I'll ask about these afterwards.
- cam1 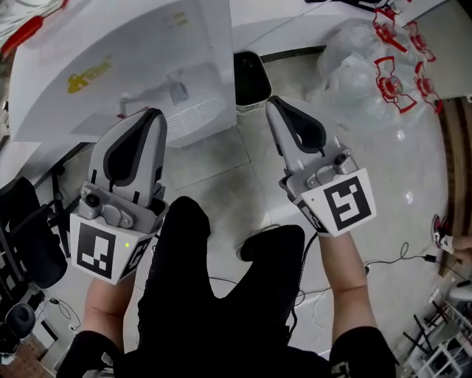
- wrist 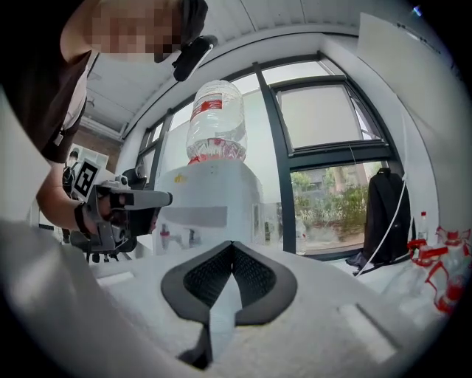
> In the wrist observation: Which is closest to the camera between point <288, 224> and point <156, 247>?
point <156, 247>
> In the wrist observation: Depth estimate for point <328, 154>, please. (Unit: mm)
588mm
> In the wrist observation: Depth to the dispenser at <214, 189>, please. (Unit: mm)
213mm
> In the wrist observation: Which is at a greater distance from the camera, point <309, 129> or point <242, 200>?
point <309, 129>
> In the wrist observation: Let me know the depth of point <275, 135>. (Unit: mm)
753mm
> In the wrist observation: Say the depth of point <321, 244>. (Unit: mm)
573mm
